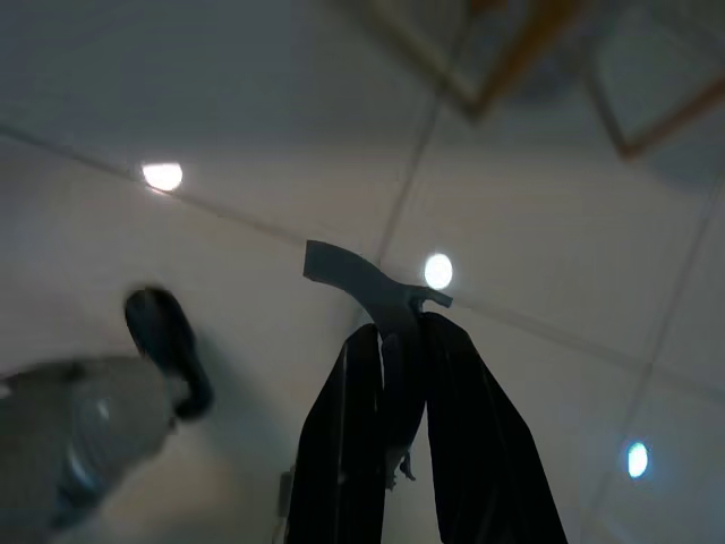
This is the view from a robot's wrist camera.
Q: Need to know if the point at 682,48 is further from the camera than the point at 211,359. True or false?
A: true
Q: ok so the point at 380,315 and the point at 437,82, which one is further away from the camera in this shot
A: the point at 437,82
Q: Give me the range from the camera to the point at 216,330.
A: 657 mm
